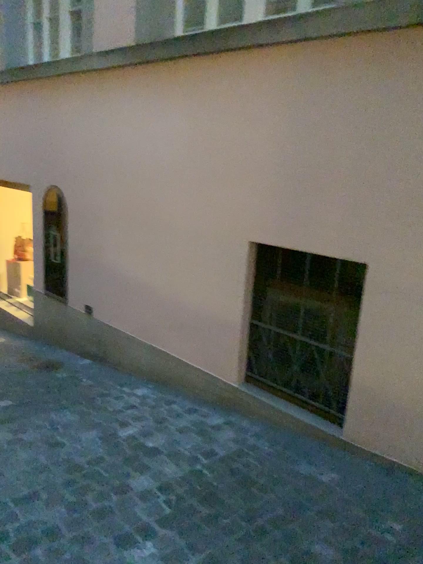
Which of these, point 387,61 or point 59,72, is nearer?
point 387,61

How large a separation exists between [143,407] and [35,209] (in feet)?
8.31

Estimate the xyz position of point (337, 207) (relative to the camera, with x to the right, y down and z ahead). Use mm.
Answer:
(642, -349, 2371)

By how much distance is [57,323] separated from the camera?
4.62 metres

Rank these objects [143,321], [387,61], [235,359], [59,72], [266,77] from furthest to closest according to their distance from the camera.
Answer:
[59,72], [143,321], [235,359], [266,77], [387,61]

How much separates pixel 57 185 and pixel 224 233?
82.7 inches

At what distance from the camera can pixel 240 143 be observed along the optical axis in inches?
109

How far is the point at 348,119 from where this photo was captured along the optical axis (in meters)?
2.28

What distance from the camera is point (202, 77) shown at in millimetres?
2916

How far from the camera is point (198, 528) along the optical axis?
1.92 m

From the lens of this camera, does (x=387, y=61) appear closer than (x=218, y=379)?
Yes

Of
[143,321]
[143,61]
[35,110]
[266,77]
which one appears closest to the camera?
[266,77]

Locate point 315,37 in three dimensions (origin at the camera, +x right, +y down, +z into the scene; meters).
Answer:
(0.52, -1.18, 2.32)

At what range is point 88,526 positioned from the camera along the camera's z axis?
76.9 inches

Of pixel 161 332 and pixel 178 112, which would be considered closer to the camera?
pixel 178 112

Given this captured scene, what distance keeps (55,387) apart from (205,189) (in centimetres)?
186

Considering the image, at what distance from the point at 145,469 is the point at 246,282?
1.21m

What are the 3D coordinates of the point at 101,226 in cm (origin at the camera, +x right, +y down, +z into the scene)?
(-91, -41, 387)

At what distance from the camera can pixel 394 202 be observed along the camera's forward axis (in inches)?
85.2

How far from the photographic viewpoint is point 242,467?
7.76 ft

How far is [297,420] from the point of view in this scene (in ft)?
8.90

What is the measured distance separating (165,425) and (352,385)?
115 centimetres

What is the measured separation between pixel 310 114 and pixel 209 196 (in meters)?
0.84
